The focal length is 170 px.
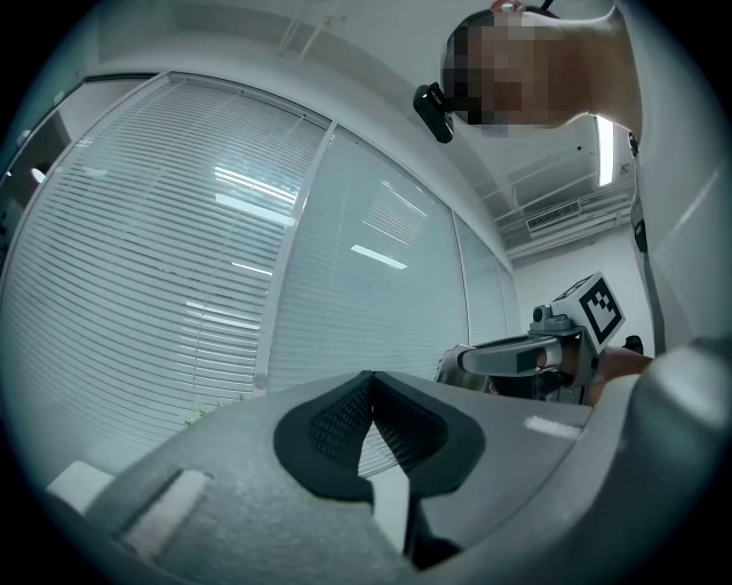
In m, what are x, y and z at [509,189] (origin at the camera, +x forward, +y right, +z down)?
(1.830, 2.022, -1.459)

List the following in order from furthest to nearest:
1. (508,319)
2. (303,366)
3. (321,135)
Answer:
(508,319)
(321,135)
(303,366)

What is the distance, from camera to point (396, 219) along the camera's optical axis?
818mm

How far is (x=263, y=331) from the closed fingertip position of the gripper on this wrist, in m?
0.40

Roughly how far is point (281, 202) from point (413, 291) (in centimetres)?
62.8

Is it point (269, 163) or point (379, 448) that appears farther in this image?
point (269, 163)

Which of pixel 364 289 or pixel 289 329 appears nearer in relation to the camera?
pixel 289 329

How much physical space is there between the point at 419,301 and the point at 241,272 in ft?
2.25

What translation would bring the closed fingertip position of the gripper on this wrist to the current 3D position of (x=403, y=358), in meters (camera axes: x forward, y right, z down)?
(0.530, 0.131, 0.209)

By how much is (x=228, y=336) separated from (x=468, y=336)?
1.16m

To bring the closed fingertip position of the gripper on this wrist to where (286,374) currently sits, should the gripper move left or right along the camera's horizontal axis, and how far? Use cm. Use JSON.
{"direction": "left", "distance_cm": 22.3}

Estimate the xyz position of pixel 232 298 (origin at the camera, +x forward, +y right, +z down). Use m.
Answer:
(0.374, -0.342, 0.019)

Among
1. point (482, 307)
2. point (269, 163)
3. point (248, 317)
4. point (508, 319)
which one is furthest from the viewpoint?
point (508, 319)

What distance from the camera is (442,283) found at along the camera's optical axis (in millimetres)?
911

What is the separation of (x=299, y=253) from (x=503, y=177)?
2762mm

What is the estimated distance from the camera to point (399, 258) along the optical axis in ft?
2.49

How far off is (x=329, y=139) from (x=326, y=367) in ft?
3.35

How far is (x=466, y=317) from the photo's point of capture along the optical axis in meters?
0.99

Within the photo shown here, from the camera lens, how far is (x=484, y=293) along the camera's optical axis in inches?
50.23

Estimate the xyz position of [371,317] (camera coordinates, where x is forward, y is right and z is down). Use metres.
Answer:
(0.603, 0.013, 0.092)

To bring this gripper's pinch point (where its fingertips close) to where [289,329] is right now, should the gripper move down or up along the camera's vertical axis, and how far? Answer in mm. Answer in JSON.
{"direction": "down", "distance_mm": 52}

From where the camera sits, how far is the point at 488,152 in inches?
58.07

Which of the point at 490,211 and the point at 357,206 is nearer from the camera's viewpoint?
the point at 357,206

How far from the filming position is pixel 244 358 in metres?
0.36

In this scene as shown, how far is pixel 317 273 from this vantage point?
527 millimetres

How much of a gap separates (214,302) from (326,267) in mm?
336

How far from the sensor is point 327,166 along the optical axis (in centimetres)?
65.2
